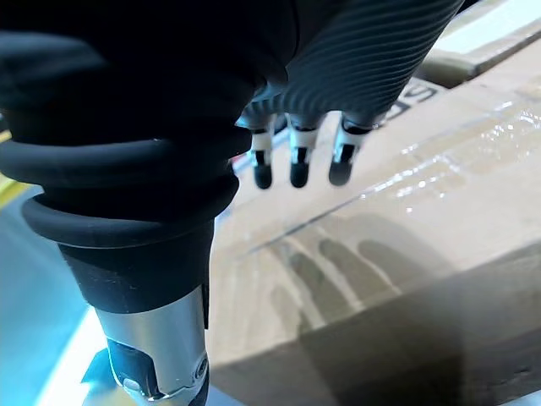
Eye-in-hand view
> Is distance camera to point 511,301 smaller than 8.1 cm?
no
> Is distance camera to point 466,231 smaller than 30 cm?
yes
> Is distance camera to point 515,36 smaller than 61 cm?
yes
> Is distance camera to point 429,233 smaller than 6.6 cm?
no
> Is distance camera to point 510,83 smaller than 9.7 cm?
no
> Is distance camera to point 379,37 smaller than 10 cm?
yes
